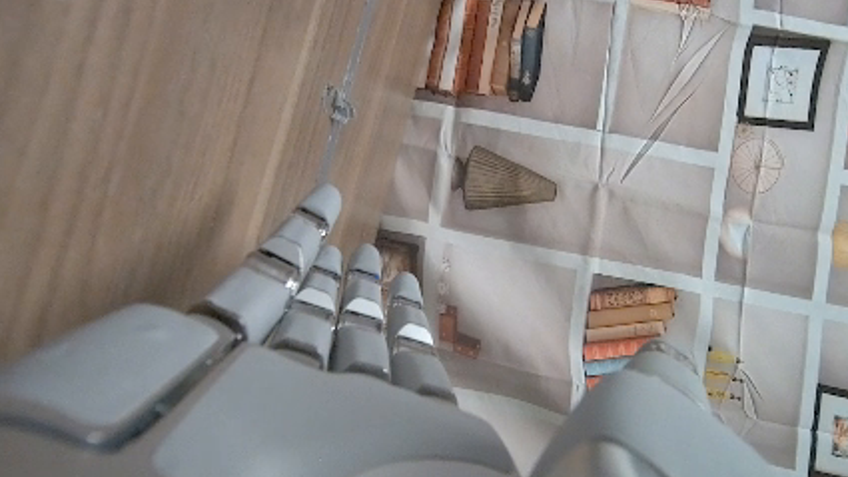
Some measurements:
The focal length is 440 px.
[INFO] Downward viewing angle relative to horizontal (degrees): 4 degrees
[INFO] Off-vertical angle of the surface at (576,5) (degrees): 1 degree
